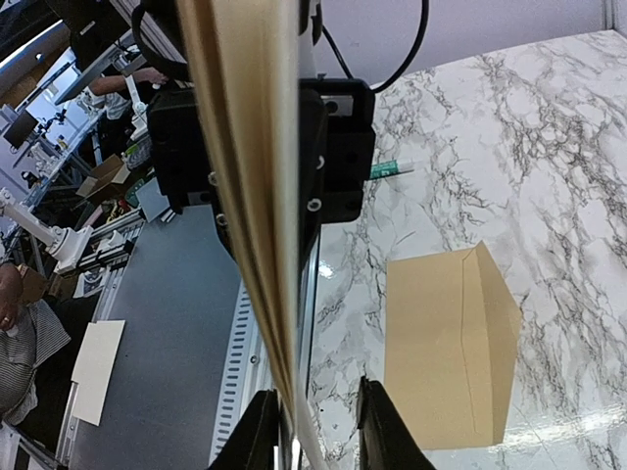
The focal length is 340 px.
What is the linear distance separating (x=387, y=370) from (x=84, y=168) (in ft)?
11.710

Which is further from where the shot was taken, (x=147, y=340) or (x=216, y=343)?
(x=147, y=340)

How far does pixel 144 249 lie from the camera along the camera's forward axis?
0.718 m

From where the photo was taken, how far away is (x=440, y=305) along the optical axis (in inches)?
13.44

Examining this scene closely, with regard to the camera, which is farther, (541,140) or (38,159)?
(38,159)

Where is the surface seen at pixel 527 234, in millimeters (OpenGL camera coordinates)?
(256, -2, -333)

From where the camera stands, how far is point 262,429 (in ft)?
0.239

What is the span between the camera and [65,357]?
68.2 cm

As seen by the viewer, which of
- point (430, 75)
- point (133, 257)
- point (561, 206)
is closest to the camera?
point (561, 206)

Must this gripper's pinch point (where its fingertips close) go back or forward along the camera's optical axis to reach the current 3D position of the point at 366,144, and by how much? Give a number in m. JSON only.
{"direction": "forward", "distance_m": 0.066}

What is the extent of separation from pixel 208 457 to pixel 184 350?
17.6 centimetres

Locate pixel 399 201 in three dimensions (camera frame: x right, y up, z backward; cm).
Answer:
(12.9, 4.4, -45.4)

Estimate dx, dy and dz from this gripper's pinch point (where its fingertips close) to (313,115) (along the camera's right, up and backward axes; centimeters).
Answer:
(0.2, 9.4, -2.3)

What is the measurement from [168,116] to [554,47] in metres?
0.744

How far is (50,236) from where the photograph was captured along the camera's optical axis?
0.838 meters

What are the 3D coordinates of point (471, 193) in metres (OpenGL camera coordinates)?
(0.217, 0.052, -0.404)

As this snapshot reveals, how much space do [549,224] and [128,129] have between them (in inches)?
140.51

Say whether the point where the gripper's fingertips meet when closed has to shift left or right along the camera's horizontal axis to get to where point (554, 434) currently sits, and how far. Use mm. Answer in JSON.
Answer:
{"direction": "right", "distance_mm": 222}

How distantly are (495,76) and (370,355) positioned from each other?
53.3 centimetres

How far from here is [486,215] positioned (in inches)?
14.78

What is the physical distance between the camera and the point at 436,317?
33.6 centimetres

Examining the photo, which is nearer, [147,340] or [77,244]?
[147,340]

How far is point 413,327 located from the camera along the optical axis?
0.343 metres

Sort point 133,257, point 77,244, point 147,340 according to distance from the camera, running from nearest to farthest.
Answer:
point 147,340 < point 133,257 < point 77,244

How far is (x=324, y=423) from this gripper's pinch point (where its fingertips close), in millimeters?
274

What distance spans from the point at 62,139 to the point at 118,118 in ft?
2.170

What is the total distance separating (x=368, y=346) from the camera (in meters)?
0.354
